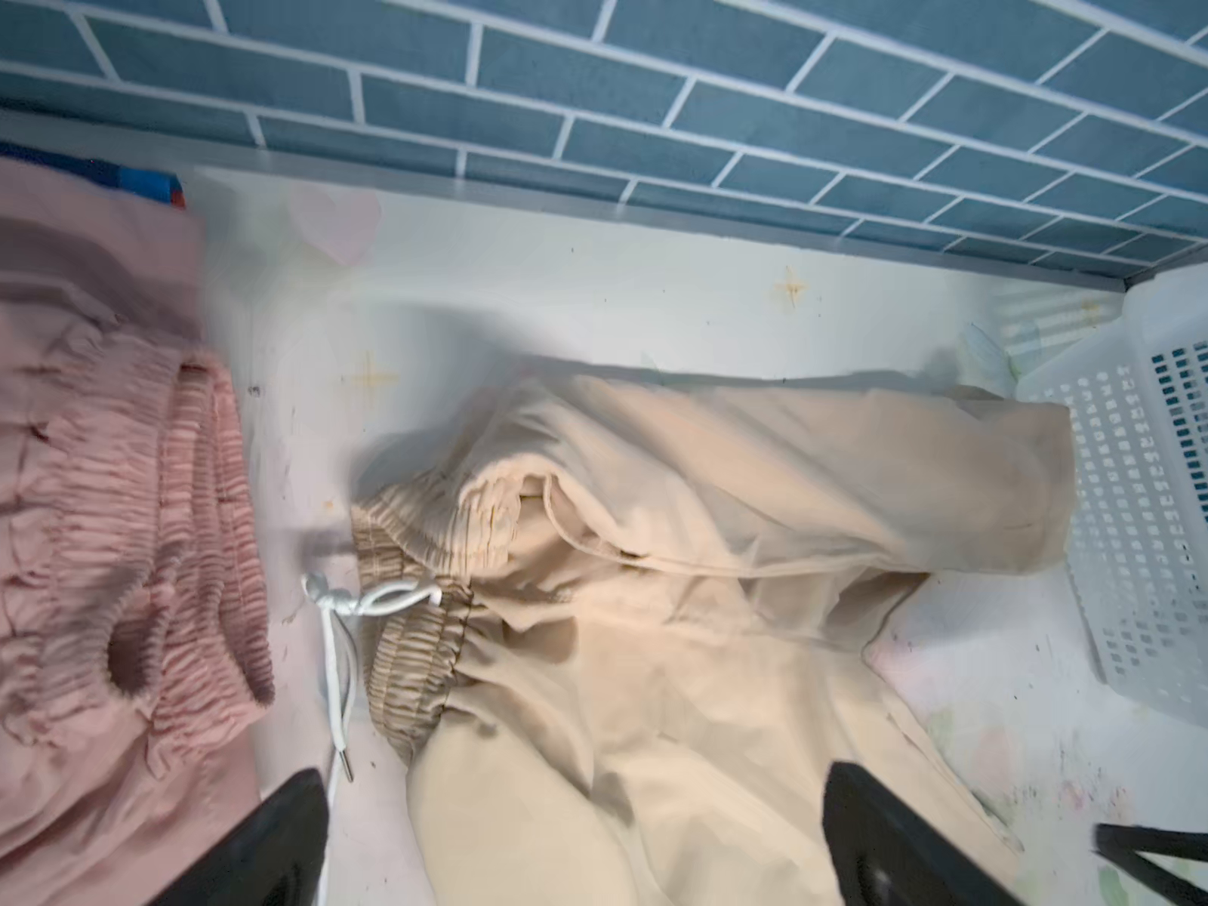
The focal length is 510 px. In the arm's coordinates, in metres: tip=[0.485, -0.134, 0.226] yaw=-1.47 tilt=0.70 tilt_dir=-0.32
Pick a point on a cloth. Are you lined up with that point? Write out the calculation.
Cloth: at (72, 687)
Going straight down, the gripper lands at: (457, 660)
Offset right in the picture: about -0.132 m
Offset up in the picture: about 0.004 m
Picture right, in the arm's axes = (cos(yaw), sin(yaw)) = (cos(-1.47), sin(-1.47)) = (0.101, -0.995)
Picture up, in the arm's axes = (-sin(yaw), cos(yaw)) = (0.995, 0.101)
Move = offset right * picture right + offset up * picture up = -0.132 * (0.101, -0.995) + 0.004 * (0.995, 0.101) = (-0.009, 0.132) m
New position = tip + move = (0.485, -0.134) + (-0.009, 0.132) = (0.476, -0.002) m
Distance to move = sqrt((-0.009)^2 + 0.132^2) = 0.132 m
Lined up (within 0.02 m)? 0.132 >= 0.02, so no
